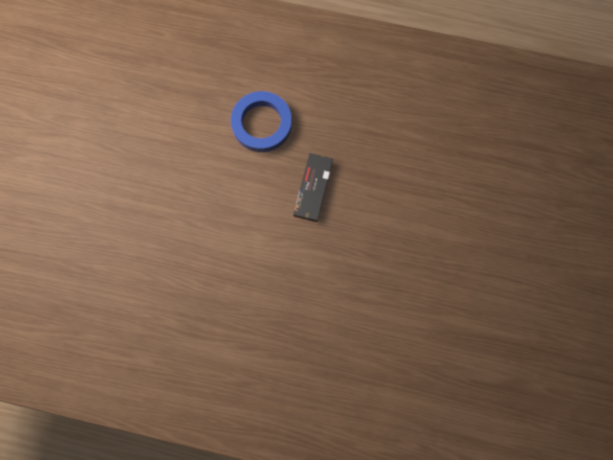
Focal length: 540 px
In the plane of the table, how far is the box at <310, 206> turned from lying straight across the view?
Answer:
About 76°.
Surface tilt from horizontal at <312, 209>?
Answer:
About 0°.
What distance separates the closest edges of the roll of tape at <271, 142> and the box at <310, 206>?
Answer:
About 2.1 inches.
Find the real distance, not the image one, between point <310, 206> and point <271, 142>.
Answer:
About 5.6 inches.
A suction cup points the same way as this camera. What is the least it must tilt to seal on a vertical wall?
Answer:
About 78°.
